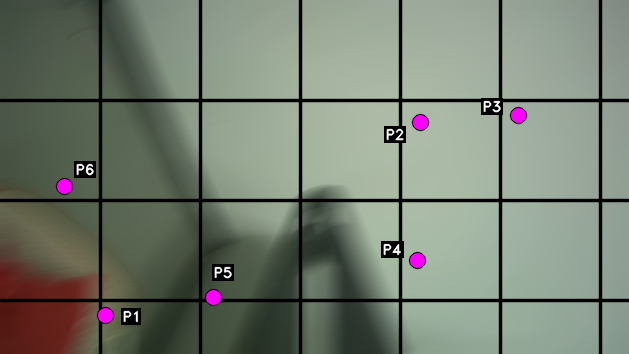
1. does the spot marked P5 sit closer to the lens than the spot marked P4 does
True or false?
True.
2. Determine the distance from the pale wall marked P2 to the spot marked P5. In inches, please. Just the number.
27.1
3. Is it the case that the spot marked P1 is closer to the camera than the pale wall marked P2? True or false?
True.
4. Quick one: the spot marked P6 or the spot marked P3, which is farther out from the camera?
spot marked P3
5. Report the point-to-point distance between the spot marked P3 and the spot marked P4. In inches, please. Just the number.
18.5
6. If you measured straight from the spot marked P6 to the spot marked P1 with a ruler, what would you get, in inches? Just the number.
9.6
